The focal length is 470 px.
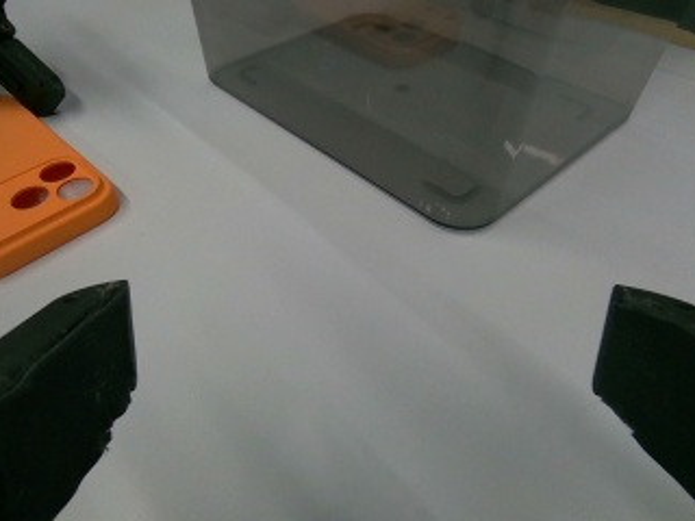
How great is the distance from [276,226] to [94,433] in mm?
152

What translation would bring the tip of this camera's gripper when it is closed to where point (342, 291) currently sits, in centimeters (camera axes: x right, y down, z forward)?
(-0.4, 0.6, 7.9)

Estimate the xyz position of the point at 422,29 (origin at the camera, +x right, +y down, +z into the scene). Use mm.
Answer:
(27, -84, 173)

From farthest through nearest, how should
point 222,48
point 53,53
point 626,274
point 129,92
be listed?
point 53,53 > point 129,92 > point 222,48 > point 626,274

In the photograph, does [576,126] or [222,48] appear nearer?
[576,126]

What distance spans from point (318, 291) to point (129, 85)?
0.751 feet

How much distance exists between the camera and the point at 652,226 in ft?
0.72

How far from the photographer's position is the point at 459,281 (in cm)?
19.6

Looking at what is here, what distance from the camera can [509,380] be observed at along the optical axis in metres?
0.17

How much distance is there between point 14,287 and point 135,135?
0.12 metres

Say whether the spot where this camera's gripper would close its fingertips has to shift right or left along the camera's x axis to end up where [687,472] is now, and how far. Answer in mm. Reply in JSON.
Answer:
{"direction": "right", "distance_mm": 50}

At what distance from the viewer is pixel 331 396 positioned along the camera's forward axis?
16.1 centimetres

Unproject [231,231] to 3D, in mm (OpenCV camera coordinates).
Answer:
(-54, -14, 216)

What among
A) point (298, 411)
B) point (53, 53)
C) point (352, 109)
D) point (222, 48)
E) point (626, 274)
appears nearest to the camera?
point (298, 411)

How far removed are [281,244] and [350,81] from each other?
0.08m

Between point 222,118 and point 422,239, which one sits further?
point 222,118

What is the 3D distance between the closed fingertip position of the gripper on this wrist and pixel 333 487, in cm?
6.8

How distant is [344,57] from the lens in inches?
8.22

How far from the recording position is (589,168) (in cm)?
24.8

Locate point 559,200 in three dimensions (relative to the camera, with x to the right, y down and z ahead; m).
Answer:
(0.100, -0.028, 0.231)

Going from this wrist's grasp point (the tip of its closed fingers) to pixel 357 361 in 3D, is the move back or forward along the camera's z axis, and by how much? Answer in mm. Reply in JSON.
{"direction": "forward", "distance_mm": 57}

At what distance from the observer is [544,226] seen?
0.717 feet

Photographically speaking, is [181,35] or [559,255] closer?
[559,255]

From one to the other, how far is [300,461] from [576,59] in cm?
17.4

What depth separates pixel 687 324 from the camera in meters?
0.07

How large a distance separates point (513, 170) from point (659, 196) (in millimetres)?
87

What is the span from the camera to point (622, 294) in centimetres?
8.2
